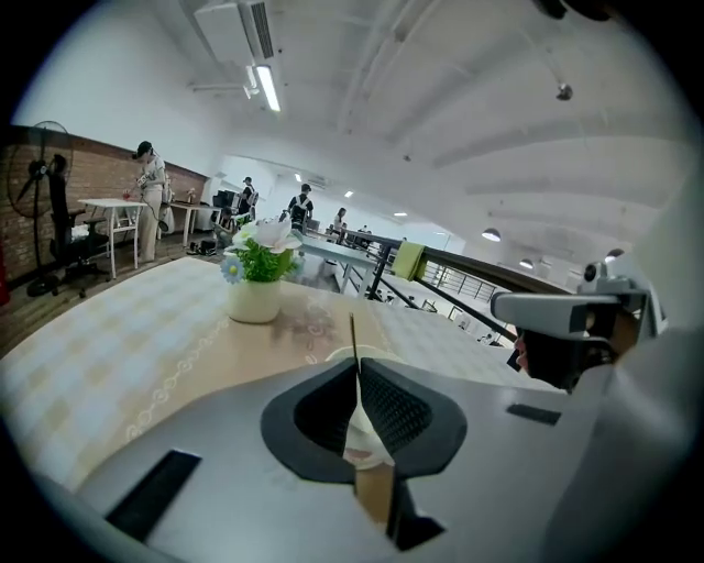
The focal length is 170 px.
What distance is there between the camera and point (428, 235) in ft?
16.95

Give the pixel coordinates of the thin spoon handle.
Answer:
(352, 330)

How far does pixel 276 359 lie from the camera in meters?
0.21

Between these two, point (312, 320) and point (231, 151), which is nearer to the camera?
point (312, 320)

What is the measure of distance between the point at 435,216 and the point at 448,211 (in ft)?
1.51

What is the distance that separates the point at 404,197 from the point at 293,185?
12.098 feet

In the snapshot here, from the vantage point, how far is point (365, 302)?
52.1cm

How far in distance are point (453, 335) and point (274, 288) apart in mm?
535

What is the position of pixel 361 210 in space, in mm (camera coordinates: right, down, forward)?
(249, -2208, 4966)

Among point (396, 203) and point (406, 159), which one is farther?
point (396, 203)

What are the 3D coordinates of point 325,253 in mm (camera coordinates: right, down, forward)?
(-253, -243, 1453)

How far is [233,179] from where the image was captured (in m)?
3.73

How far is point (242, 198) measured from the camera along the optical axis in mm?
4035

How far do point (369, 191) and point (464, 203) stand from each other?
2.97 m

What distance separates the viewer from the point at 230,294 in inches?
9.68

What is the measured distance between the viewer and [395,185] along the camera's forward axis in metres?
3.94

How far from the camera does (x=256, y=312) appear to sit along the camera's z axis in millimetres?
256
